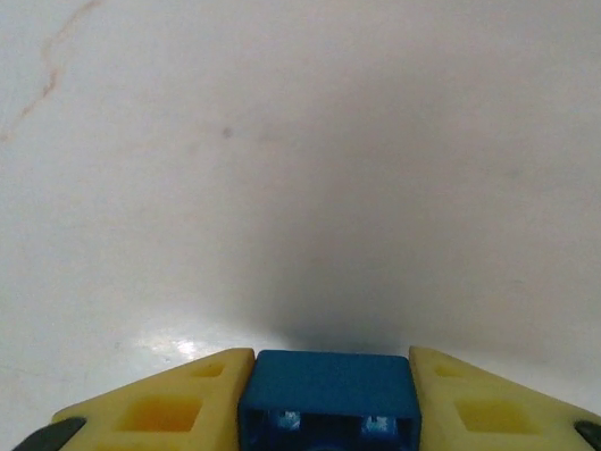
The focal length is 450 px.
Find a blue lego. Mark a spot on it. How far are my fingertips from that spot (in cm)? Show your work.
Where the fingertips would meet: pixel (329, 372), depth ≈ 9.4 cm
Blue lego: pixel (328, 417), depth ≈ 7.7 cm
Ahead = object depth - fingertip depth = 7.7 - 9.4 = -1.7 cm
Right of the fingertips ≈ 0.0 cm
Down from the fingertips ≈ 0.2 cm
Distance = √(ahead² + right² + down²) = √((-1.7)² + 0.0² + 0.2²) = 1.7 cm
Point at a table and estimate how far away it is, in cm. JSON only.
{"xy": [302, 111], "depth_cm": 9.9}
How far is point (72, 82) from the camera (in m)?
0.10
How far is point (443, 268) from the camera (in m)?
0.10
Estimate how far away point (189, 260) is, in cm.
10.9
